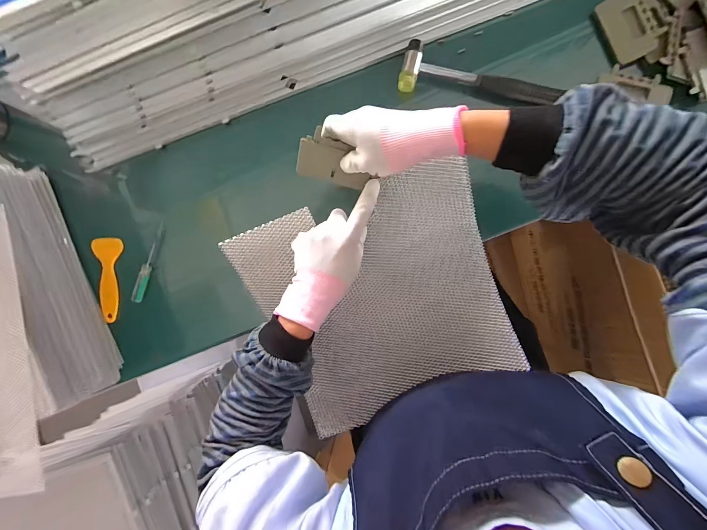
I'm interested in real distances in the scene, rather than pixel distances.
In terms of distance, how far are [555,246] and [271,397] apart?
705mm

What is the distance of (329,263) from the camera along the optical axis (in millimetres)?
327

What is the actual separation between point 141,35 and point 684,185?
594 mm

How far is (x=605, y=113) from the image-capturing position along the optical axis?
0.732 feet

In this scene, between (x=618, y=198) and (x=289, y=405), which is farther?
(x=289, y=405)

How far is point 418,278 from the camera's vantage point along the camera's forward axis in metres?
0.43

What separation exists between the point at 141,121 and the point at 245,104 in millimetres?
154

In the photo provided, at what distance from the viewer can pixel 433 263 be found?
42.3 centimetres

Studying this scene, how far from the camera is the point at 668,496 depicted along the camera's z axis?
0.17 m

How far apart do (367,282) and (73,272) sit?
437 millimetres

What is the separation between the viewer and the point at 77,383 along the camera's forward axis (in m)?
0.38

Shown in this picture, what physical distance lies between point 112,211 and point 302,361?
0.49m

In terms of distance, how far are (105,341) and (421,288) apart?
1.570 feet

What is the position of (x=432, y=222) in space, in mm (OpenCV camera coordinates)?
(106, -57, 399)

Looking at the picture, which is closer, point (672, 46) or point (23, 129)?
point (672, 46)

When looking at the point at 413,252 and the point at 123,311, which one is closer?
the point at 413,252

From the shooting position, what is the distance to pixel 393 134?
0.27 metres

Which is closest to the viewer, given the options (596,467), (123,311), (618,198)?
(596,467)

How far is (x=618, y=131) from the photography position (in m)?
0.22

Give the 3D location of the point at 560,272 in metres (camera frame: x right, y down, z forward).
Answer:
(0.489, 0.019, 0.702)

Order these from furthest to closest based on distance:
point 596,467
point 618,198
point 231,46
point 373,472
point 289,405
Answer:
point 231,46 > point 289,405 > point 373,472 > point 618,198 > point 596,467

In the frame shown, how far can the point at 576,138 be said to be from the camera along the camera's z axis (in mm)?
225

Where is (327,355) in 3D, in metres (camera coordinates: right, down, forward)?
(-0.039, 0.138, 0.453)
